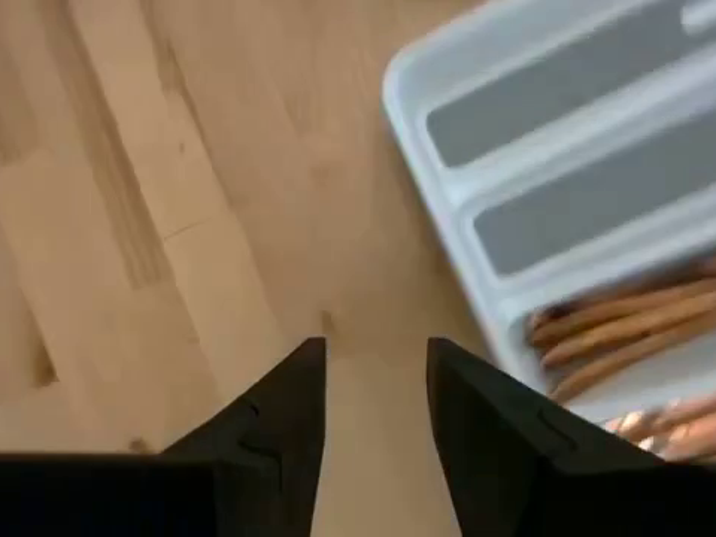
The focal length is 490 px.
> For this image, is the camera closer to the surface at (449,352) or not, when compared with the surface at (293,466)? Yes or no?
No
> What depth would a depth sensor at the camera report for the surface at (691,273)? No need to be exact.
~22 centimetres
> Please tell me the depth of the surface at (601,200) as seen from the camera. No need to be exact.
~23 centimetres
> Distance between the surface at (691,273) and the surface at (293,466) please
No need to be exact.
~22 centimetres
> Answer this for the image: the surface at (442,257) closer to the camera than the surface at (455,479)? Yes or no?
No
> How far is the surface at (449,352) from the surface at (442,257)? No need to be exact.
~15 centimetres
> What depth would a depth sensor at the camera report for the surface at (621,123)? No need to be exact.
~23 centimetres
